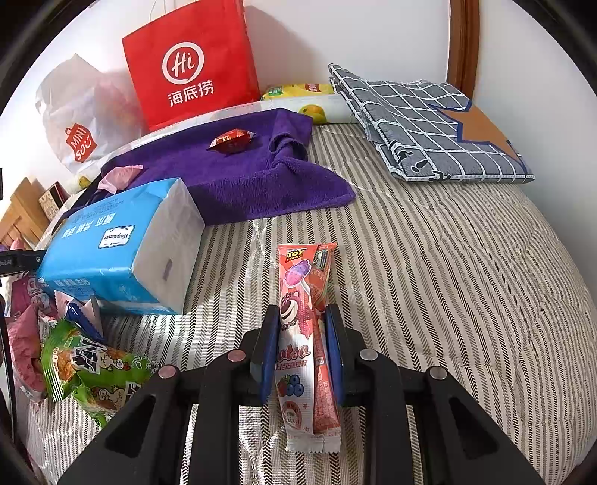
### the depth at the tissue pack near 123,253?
9.3 cm

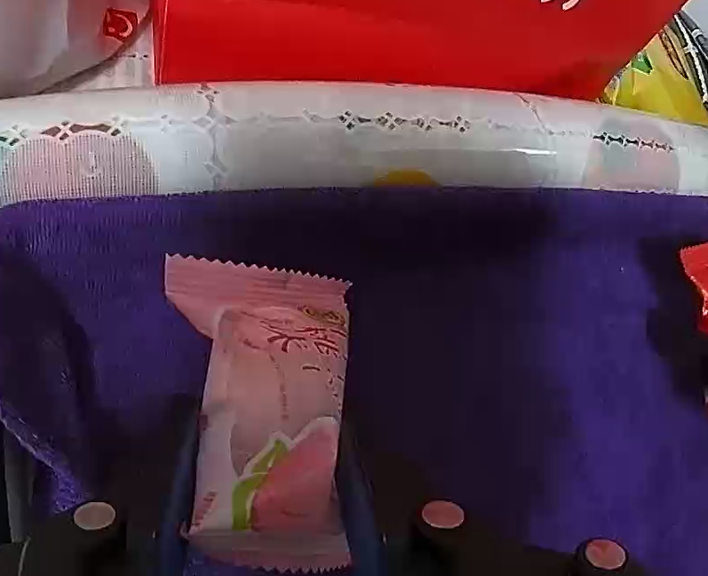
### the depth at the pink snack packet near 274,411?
10.5 cm

